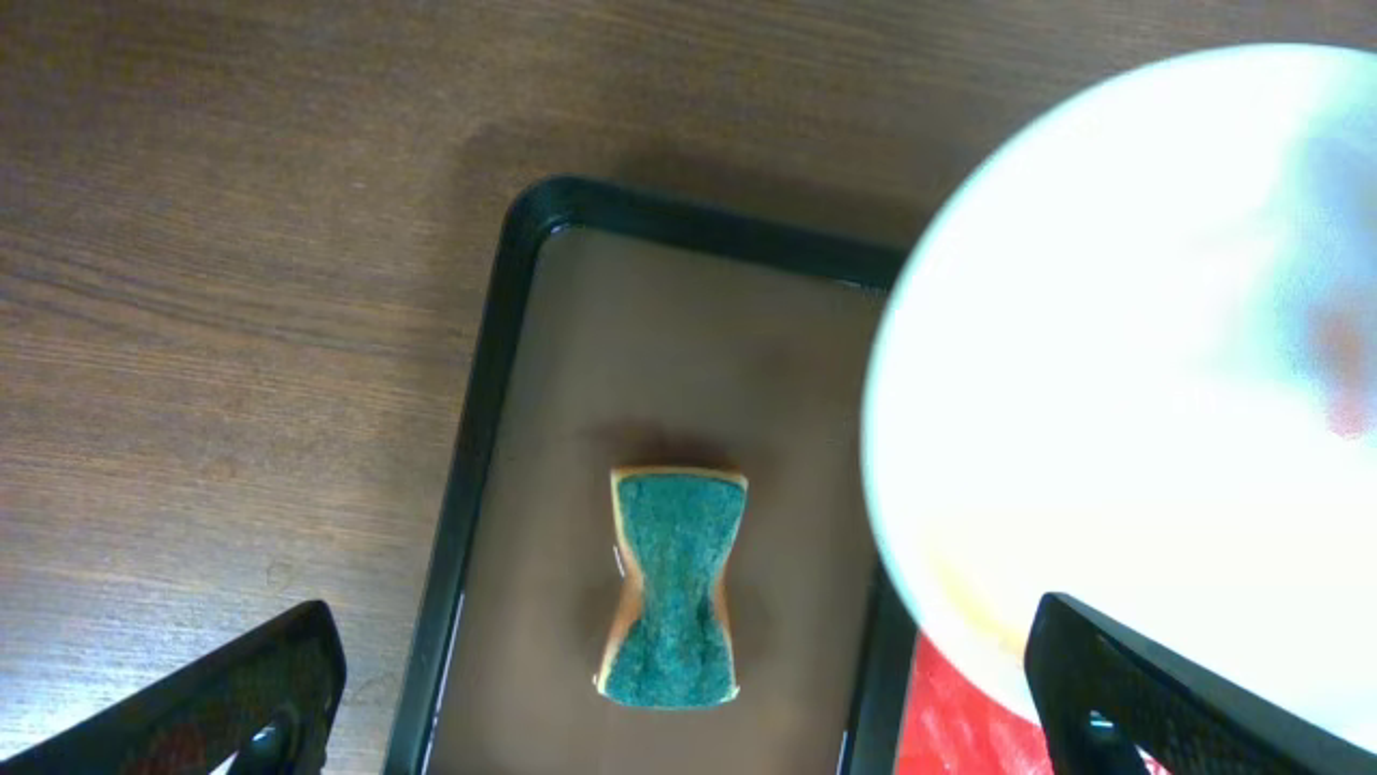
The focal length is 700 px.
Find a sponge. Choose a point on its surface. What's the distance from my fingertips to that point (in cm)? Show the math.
Where the fingertips would meet: pixel (683, 636), depth ≈ 9.5 cm
Sponge: pixel (668, 670), depth ≈ 26.6 cm
Ahead = object depth - fingertip depth = 26.6 - 9.5 = 17.1 cm
Right of the fingertips ≈ -0.7 cm
Down from the fingertips ≈ 7.4 cm
Straight-line distance = √(ahead² + right² + down²) = √(17.1² + (-0.7)² + 7.4²) = 18.6 cm
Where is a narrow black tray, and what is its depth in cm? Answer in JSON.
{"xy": [566, 203], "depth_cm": 28.5}
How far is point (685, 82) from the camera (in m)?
0.319
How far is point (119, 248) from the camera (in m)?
0.293
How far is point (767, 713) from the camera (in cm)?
29.6
